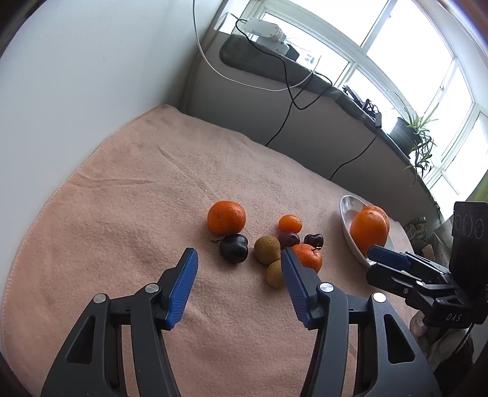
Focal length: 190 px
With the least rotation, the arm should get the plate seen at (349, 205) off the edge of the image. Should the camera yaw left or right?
left

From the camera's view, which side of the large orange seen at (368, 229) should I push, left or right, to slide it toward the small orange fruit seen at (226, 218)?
right

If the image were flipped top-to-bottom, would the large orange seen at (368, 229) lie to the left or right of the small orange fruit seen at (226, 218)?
right

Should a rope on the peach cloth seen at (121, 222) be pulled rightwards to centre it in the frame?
yes

